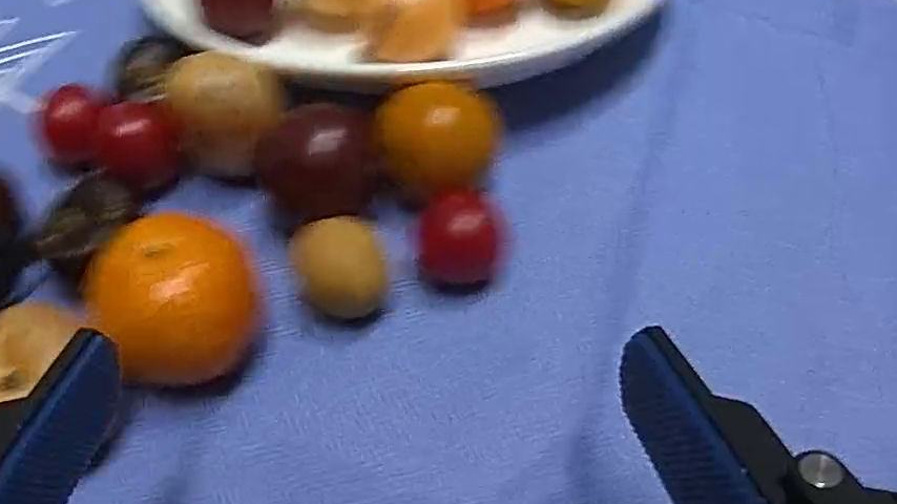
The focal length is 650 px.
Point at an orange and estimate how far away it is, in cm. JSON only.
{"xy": [171, 294], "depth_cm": 15.0}
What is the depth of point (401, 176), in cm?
19.5
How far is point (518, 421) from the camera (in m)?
0.156
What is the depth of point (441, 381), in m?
0.166
